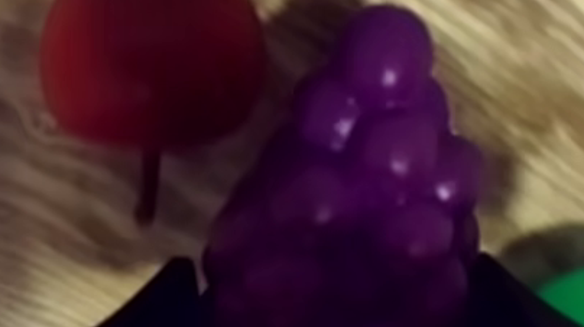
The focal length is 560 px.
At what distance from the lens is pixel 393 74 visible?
0.351ft

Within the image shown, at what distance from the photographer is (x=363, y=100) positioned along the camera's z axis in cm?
10.9

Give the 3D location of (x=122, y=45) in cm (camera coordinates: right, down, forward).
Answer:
(-3.2, -2.2, 10.0)

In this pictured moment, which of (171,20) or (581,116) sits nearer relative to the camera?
(171,20)

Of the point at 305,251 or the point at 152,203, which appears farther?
the point at 152,203

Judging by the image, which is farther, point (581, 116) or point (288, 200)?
point (581, 116)

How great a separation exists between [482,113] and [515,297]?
6.7 centimetres

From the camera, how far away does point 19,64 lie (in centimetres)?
14.3

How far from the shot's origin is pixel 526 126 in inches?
6.04

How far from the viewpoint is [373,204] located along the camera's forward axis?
108 millimetres

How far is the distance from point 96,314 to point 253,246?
100 millimetres

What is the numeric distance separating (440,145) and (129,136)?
6.3cm

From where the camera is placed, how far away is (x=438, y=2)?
13.8cm

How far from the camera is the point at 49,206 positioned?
165 mm

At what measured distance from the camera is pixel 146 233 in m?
0.170

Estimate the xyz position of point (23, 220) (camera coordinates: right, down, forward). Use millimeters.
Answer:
(-87, 19, 166)

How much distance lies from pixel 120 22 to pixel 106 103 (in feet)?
0.052

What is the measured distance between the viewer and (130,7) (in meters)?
0.100

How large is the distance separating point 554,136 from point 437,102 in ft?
0.206

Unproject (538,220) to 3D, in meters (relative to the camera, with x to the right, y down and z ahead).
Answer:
(0.079, 0.019, 0.168)

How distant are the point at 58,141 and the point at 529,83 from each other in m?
0.137
